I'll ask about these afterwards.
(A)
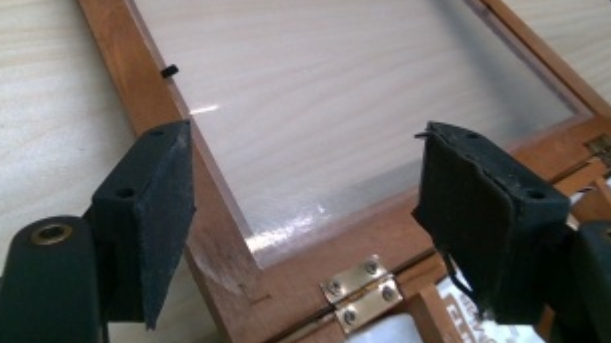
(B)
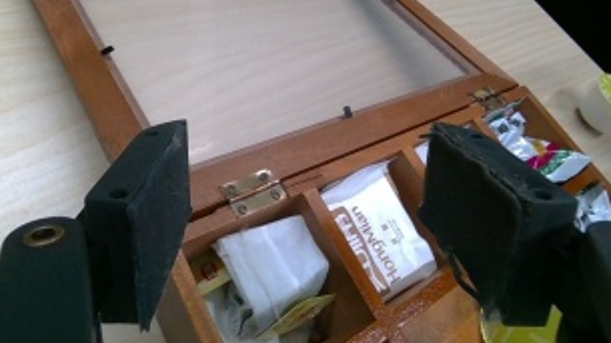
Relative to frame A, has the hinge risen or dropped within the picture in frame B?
Risen.
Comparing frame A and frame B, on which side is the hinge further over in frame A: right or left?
Right.
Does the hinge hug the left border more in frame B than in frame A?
Yes.
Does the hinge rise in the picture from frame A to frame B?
Yes.
